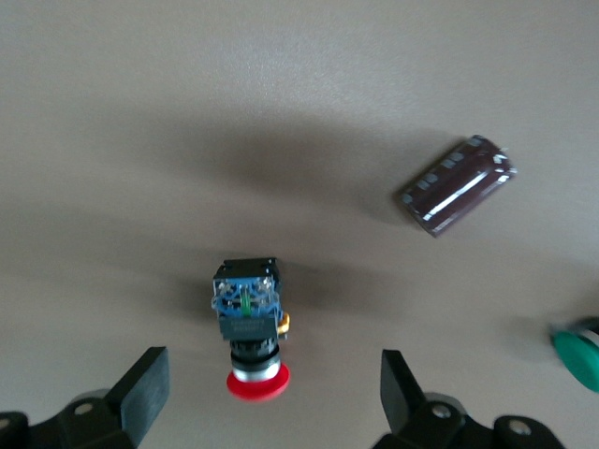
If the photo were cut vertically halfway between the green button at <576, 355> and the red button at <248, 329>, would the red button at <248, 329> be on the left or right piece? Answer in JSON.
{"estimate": "left"}
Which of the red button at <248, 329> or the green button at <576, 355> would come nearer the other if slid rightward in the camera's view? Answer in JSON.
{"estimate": "the red button"}
